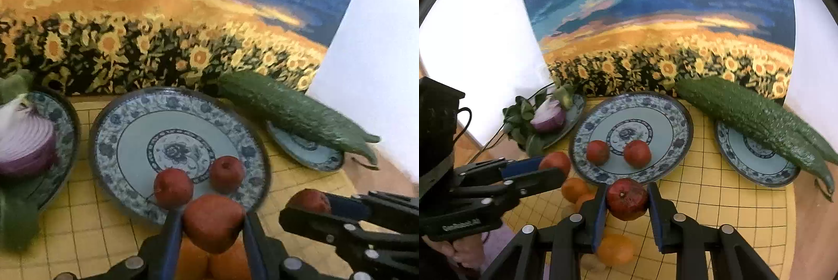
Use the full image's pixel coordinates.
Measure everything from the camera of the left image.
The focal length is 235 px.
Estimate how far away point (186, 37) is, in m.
0.244
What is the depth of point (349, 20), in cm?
30.0
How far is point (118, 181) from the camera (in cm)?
18.1
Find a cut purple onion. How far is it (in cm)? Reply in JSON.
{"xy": [17, 145], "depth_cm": 11.9}
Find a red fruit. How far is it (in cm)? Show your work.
Pixel: (215, 222)
Edge pixels: (185, 209), (238, 235)
Size in the image = √((238 - 185)² + (235 - 209)²) = 59 px
Actual size ≈ 3.0 cm
Distance from the camera = focal length · actual size / size in the image = 235 · 3.0 / 59 = 11.9 cm
